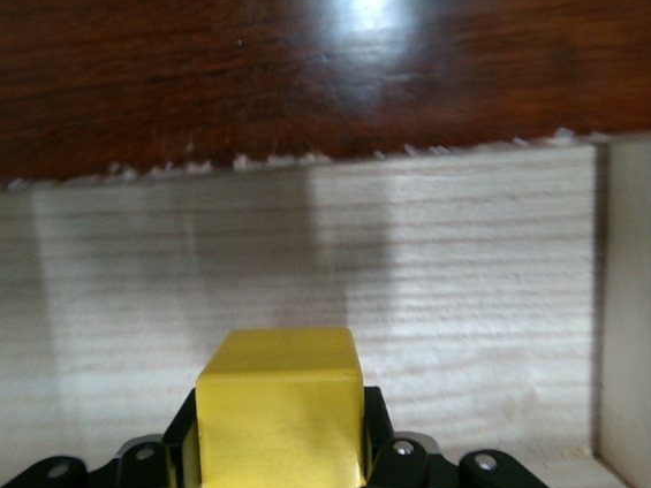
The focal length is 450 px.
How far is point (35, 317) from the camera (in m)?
0.191
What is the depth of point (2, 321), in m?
0.191
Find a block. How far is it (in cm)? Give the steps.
Pixel: (280, 390)
Opposite edges: (199, 427), (362, 423)
Span in the image = sqrt((362 - 199)**2 + (427 - 423)**2) = 163 px
True span ~ 4.9 cm
Depth = focal length * true span / span in the image = 450 * 4.9 / 163 = 13.5 cm
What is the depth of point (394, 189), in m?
0.187
